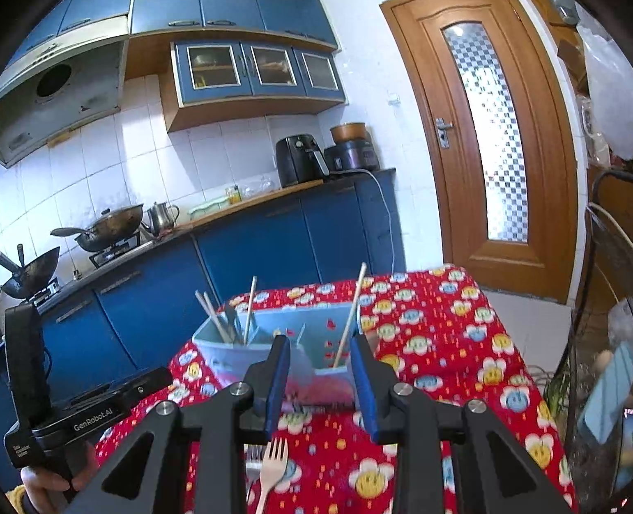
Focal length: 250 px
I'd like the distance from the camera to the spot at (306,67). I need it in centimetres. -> About 123.4 centimetres.
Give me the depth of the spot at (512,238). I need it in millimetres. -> Close to 1104 millimetres.
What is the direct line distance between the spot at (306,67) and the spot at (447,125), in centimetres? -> Around 90.3 centimetres, point to point.
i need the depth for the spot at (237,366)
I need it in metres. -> Its depth is about 0.245 metres.
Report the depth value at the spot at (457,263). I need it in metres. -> The spot at (457,263) sits about 1.407 metres away.
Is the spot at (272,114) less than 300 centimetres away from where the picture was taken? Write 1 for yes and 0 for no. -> 1
